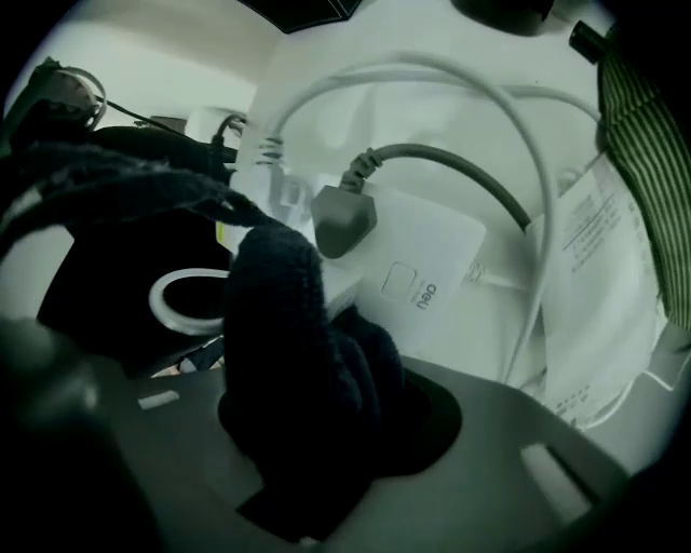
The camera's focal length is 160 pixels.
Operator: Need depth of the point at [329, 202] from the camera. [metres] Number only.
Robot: 0.082
